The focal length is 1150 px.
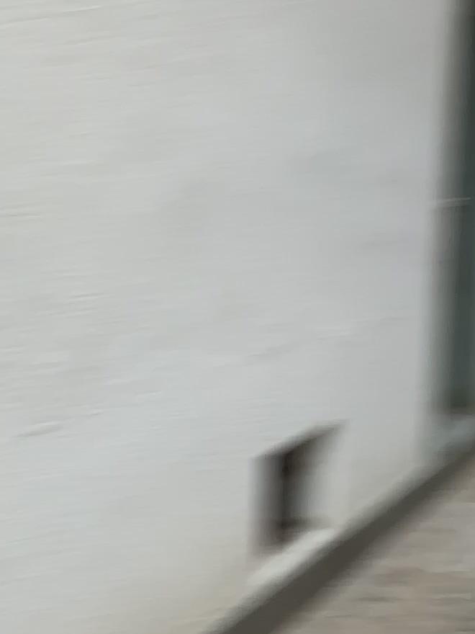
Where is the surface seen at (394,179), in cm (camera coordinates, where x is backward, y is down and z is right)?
(-332, -40, 45)

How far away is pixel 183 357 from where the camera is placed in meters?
2.33

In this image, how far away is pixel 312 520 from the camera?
3.05 m

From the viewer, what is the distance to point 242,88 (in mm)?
2427

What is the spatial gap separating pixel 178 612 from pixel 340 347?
0.91m

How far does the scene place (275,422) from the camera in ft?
8.98

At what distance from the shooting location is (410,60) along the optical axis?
335cm

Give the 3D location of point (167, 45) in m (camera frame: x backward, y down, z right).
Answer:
(-2.18, -0.51, -0.13)

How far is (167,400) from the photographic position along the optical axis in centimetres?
230

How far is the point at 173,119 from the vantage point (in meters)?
2.21

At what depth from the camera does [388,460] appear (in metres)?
3.79

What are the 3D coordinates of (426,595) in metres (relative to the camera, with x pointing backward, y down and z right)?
(-3.88, 0.94, 0.64)

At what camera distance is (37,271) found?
7.02ft
